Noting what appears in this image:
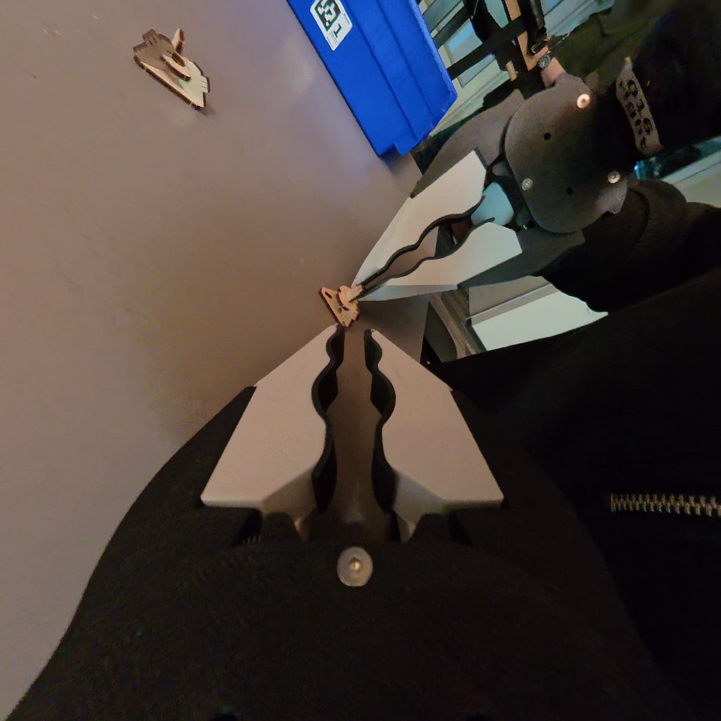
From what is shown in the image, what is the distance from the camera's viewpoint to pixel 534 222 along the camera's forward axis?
17.6cm

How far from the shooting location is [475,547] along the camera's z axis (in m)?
0.057

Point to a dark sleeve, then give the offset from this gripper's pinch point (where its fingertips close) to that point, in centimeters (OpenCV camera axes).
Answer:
[585, 429], offset (13.7, 5.6, 3.1)

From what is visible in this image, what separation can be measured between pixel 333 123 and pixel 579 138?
24.9cm

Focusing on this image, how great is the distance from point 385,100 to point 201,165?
0.301 meters

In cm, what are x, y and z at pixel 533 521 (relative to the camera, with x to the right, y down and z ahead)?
(3.5, 3.2, 6.1)

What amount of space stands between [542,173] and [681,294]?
0.421ft

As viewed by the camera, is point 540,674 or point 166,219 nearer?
point 540,674

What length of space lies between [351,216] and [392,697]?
0.957 feet

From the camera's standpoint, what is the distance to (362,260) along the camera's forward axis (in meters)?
0.262

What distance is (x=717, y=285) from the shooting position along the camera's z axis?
0.181 metres

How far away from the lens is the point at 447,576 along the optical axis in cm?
4.9

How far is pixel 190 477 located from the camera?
0.068m

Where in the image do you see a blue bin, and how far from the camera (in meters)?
[374, 70], 0.336 meters

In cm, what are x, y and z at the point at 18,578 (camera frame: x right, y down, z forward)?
(-7.9, 5.1, 7.0)

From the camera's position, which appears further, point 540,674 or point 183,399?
point 183,399

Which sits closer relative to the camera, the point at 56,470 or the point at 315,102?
the point at 56,470

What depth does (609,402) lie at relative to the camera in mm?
182

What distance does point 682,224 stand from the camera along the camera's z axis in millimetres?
261
